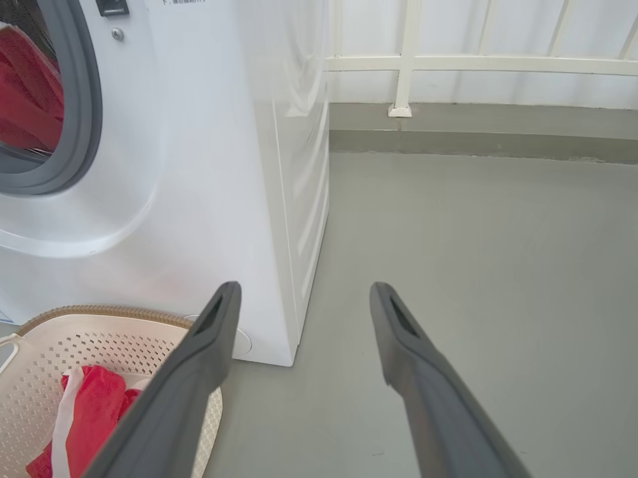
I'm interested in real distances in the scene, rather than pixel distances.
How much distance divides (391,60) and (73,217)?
867mm

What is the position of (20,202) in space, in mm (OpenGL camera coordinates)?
(-341, 41, -341)

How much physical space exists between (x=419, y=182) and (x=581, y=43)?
0.59 meters

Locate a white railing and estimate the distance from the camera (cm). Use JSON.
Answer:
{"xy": [468, 63], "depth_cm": 93.1}

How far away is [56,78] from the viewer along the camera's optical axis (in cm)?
26.8

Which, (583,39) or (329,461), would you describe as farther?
(583,39)

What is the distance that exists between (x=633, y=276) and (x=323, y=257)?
1.761 feet

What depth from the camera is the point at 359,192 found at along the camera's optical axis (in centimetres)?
82.2

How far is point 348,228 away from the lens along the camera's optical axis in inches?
28.21

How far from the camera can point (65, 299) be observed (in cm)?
42.7

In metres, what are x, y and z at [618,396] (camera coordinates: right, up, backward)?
(0.383, -0.201, -0.434)

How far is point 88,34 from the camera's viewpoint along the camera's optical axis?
0.21 metres

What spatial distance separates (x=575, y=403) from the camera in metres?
0.43

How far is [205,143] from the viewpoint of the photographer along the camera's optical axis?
0.785 feet

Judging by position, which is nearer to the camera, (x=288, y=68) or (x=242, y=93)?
(x=242, y=93)

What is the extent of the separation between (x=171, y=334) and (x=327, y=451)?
0.23m

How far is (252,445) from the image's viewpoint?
1.292ft

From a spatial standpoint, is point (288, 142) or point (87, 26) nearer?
point (87, 26)
